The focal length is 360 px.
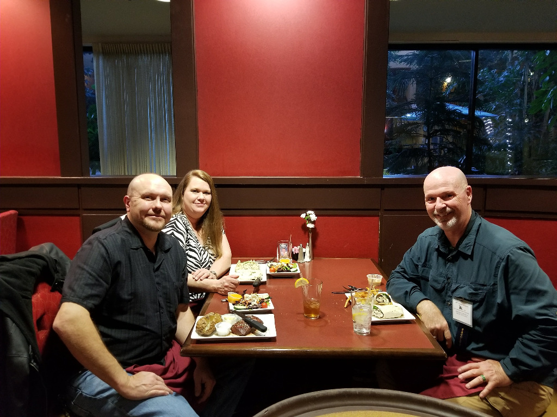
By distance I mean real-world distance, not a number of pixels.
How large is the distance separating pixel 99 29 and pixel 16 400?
19.8ft

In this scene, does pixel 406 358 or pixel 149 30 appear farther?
pixel 149 30

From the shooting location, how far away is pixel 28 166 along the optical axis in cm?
291

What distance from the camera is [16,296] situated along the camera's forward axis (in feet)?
4.09

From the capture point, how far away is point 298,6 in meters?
2.71

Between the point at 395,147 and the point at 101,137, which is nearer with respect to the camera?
the point at 395,147

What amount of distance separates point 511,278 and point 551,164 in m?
4.70

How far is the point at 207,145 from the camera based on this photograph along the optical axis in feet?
9.34

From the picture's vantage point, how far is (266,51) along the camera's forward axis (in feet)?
9.04

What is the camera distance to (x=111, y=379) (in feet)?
4.24

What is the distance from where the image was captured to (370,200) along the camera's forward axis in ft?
9.32

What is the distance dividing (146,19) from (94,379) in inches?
212

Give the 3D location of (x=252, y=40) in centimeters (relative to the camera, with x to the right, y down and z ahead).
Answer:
(-20, -129, 274)

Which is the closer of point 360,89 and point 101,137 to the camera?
point 360,89

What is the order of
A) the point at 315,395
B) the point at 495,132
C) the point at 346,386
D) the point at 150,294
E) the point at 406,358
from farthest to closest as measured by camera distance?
the point at 495,132, the point at 346,386, the point at 150,294, the point at 406,358, the point at 315,395

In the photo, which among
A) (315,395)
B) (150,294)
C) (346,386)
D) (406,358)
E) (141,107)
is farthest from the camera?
(141,107)

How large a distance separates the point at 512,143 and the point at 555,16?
161cm

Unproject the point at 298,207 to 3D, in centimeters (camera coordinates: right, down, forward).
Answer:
(16, -1, 286)

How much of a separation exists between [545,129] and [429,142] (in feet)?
5.38

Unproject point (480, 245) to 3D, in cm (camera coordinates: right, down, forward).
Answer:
(92, 17, 163)

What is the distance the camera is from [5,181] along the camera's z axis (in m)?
2.86

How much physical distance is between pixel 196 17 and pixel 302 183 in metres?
1.51

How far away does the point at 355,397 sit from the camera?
38.0 inches
